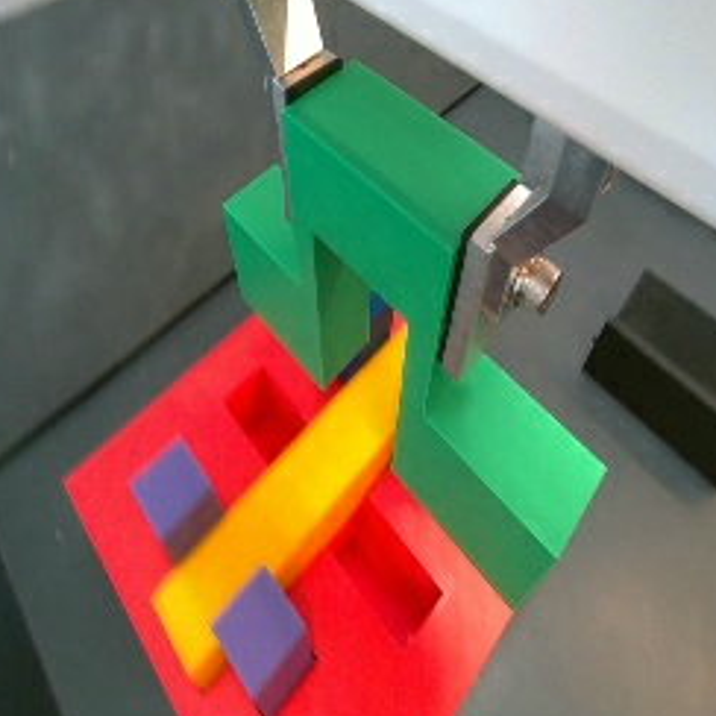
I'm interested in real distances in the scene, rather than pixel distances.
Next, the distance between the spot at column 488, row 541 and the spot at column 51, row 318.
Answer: Approximately 35.0 cm.
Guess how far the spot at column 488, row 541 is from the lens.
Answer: Approximately 16.5 cm.
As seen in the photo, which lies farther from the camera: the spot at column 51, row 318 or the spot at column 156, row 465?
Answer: The spot at column 51, row 318.
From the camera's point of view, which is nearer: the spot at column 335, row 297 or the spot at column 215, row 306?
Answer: The spot at column 335, row 297.
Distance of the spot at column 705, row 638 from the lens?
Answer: Approximately 30.1 cm.
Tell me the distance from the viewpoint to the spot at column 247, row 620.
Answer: Approximately 19.6 cm.
